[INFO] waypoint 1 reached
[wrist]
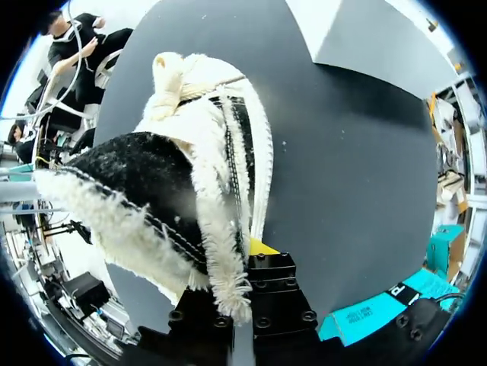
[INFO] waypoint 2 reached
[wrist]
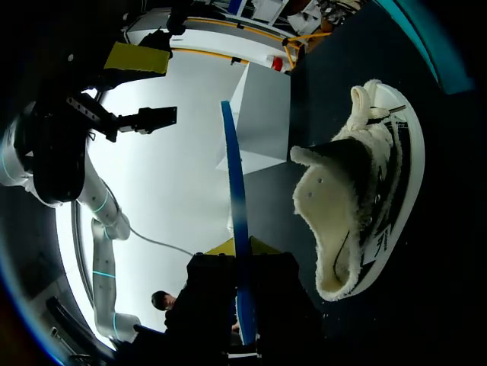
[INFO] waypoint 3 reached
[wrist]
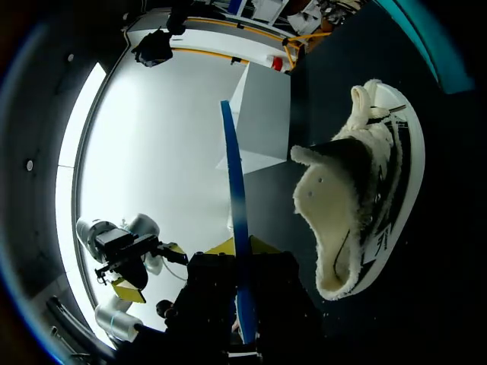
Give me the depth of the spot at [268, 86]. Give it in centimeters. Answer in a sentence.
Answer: I'd say 39.4 centimetres.
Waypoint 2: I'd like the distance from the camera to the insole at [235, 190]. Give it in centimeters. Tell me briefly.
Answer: 9.6 centimetres or so.
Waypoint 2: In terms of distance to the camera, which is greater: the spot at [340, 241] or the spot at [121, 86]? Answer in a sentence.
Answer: The spot at [121, 86] is the more distant one.
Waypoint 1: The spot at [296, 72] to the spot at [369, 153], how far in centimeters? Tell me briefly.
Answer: Around 13.7 centimetres.
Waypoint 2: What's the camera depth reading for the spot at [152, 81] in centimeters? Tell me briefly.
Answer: Looks like 136.3 centimetres.
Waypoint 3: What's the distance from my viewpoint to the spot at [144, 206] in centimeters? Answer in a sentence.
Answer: Its depth is about 136.7 centimetres.
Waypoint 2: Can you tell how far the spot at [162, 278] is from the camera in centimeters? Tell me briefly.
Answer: 137.1 centimetres or so.
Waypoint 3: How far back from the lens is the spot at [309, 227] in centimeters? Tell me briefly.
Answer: Depth: 26.9 centimetres.
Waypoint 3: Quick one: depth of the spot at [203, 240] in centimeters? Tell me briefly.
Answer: Roughly 153.6 centimetres.
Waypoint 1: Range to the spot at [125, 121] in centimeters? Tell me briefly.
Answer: 18.2 centimetres.
